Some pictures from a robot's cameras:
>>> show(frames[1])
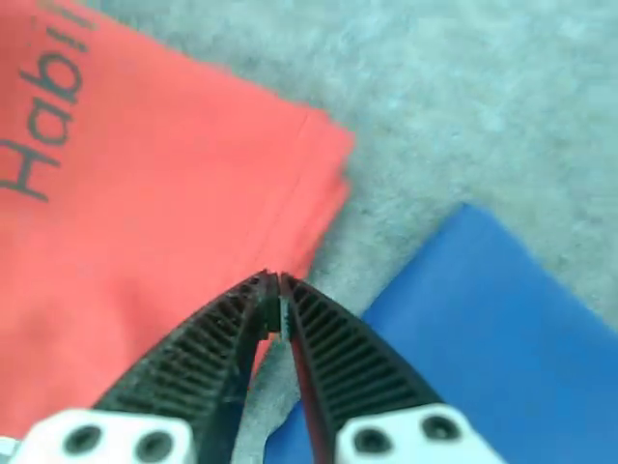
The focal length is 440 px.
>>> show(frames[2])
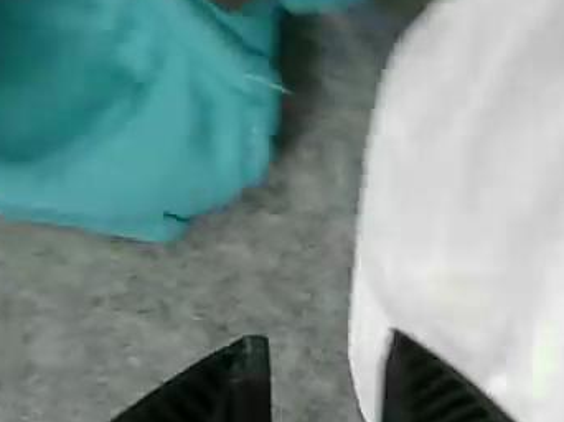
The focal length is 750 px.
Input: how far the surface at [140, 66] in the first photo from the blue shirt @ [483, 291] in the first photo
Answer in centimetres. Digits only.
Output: 14.1
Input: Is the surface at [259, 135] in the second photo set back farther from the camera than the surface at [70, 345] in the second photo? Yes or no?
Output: No
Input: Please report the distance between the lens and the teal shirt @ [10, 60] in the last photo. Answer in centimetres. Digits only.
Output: 13.6
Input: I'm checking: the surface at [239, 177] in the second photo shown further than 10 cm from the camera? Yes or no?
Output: Yes
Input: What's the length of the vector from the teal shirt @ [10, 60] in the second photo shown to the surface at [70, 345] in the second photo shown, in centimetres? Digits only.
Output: 7.9
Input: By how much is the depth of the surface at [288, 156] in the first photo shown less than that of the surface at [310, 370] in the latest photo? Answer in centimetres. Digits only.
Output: 3.1
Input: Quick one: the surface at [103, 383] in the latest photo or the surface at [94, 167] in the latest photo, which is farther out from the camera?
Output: surface at [103, 383] in the latest photo
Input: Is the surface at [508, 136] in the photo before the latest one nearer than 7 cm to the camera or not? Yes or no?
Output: No
